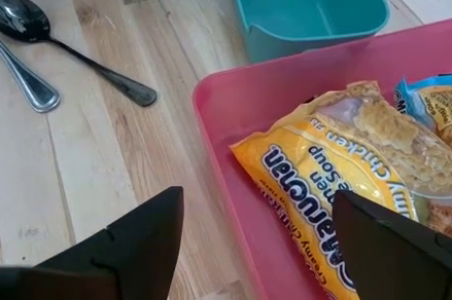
**If this image were displayed normally, would the part of the teal bin at (309, 0) show up on the right or left half?**
right

**If this photo were flipped vertically, would the yellow packet at (344, 145) appear on the left or right side of the gripper?**
right

